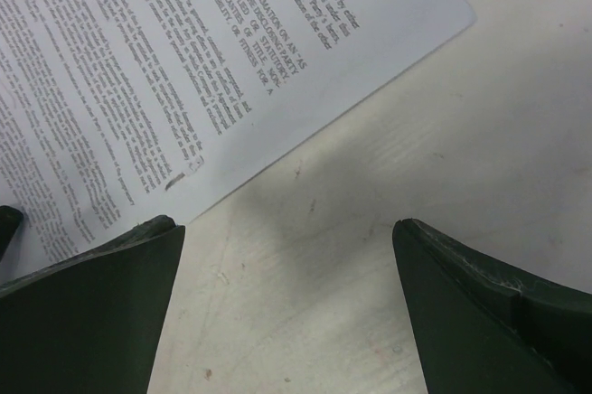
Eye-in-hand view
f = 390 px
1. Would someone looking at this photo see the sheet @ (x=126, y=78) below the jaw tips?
No.
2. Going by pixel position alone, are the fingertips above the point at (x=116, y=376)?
Yes.
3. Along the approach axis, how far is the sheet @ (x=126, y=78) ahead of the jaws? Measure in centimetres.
8.6 centimetres.
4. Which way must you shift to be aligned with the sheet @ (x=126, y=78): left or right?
Left.
